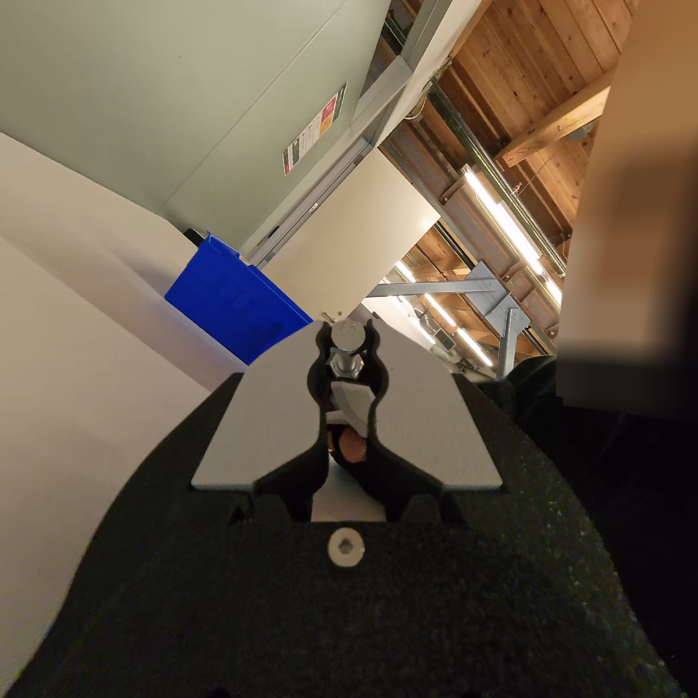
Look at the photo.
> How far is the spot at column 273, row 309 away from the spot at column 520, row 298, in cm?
425.0cm.
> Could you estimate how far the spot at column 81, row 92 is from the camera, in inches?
18.1in.
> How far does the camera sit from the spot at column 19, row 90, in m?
0.394m.
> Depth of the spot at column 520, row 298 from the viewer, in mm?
3861mm.
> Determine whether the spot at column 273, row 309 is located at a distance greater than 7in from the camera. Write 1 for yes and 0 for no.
1
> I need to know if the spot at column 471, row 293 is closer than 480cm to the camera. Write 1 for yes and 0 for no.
1
